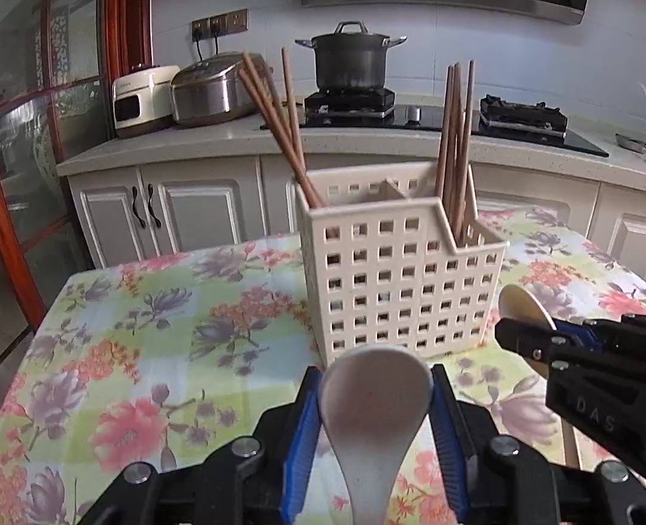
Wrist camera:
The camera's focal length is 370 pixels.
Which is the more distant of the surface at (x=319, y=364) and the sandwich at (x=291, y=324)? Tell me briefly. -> No sandwich in view, so I can't say.
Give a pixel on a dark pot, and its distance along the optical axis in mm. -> (x=350, y=59), 834 millimeters
